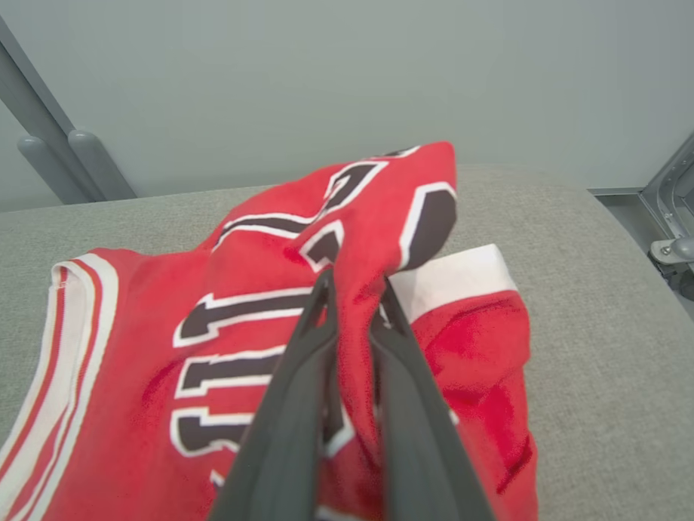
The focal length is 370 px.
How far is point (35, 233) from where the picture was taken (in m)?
0.26

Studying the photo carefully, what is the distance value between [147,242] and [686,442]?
34.1cm

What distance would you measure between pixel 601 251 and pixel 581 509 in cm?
17.2

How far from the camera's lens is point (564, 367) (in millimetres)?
204

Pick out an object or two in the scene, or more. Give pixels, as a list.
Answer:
- red jersey [139, 355]

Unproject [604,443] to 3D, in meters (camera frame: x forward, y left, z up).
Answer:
(0.181, -0.131, -0.093)

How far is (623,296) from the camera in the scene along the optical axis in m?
0.24

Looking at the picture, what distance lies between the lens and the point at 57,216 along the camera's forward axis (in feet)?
0.91

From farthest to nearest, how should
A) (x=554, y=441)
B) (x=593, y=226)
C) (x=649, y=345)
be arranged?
(x=593, y=226), (x=649, y=345), (x=554, y=441)

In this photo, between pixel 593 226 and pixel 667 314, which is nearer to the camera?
pixel 667 314

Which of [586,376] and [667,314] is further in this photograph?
[667,314]

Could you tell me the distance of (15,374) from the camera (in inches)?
7.57

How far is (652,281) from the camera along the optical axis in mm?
249

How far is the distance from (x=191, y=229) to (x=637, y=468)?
297mm

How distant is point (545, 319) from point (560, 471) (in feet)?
0.27

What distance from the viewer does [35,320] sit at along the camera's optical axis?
0.701 ft

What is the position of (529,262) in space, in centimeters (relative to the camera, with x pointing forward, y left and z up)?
(24.8, -12.4, -0.1)

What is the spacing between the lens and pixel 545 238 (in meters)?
0.26
